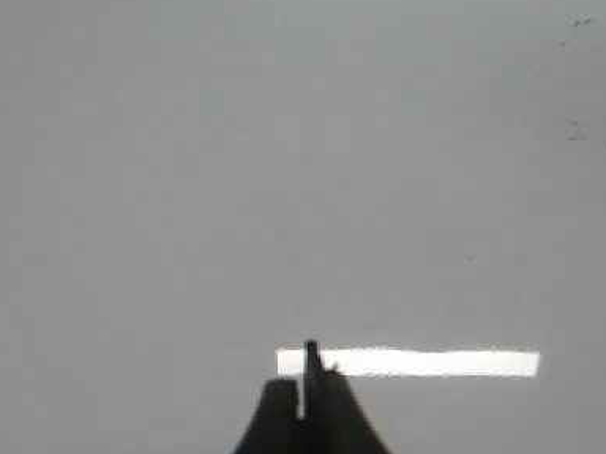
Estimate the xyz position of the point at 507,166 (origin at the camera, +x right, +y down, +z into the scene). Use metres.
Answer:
(0.093, -0.028, 0.357)

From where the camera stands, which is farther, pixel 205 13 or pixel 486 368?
pixel 205 13

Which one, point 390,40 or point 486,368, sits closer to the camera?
point 486,368

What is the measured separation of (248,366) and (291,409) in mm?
245

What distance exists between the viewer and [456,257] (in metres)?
0.349

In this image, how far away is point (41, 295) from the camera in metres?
0.354

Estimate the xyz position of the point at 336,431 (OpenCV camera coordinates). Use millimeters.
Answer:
(4, 25, 94)

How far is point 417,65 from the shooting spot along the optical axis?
14.52 inches

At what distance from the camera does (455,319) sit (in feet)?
1.125

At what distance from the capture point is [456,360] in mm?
339

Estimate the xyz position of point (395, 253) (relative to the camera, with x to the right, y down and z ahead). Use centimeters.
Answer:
(4.2, 1.2, 35.0)

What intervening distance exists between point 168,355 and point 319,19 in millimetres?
174

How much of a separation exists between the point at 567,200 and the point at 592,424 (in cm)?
9.7

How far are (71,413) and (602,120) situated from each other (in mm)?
272

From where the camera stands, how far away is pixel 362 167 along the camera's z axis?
0.359 meters

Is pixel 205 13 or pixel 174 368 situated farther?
pixel 205 13

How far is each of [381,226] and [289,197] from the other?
0.144 feet

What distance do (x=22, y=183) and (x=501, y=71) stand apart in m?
0.231

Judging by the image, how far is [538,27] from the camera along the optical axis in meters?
0.370

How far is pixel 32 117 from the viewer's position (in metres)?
0.372

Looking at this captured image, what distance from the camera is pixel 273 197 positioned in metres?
0.358
